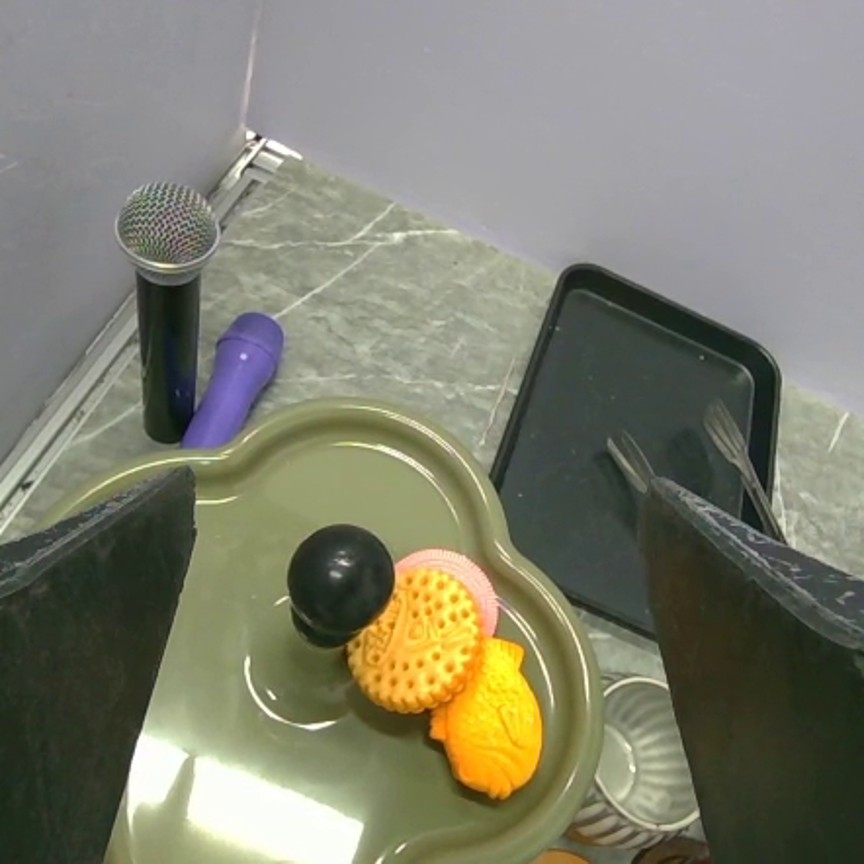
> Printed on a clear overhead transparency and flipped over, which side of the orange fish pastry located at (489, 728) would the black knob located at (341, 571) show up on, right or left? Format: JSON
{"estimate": "right"}
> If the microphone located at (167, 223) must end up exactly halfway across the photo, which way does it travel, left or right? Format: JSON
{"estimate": "right"}
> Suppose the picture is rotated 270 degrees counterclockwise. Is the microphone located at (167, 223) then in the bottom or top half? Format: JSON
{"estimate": "top"}
